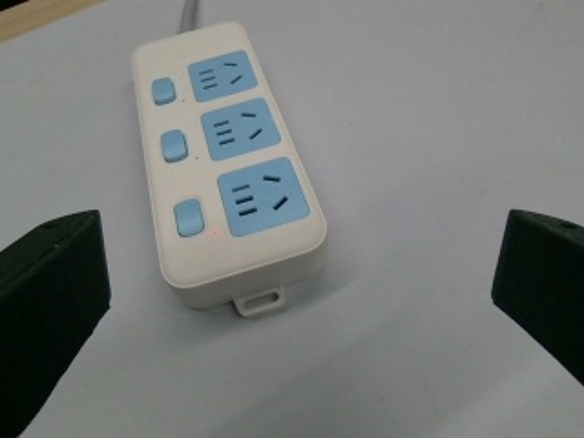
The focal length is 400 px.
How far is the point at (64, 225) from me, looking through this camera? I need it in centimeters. 8.0 centimeters.
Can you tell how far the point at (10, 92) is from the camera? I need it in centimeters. 26.5 centimeters.
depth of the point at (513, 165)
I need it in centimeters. 20.3 centimeters.
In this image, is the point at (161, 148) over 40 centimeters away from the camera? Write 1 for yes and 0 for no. 0
